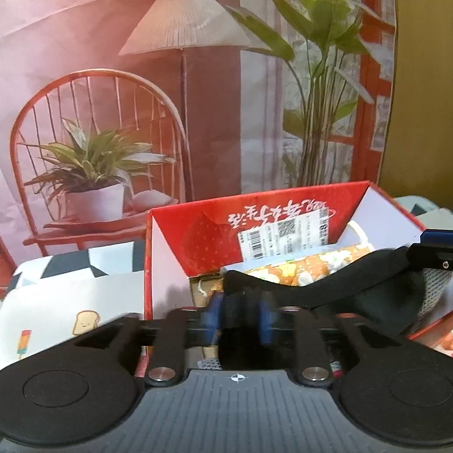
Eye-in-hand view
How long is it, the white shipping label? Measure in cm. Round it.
roughly 13cm

